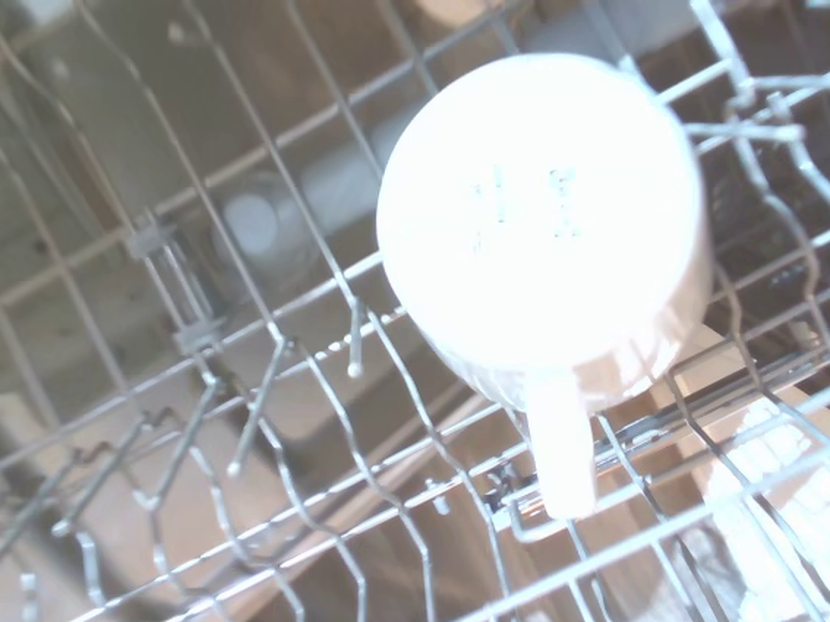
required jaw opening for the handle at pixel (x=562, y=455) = 2 centimetres
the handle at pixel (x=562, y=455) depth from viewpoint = 26 centimetres
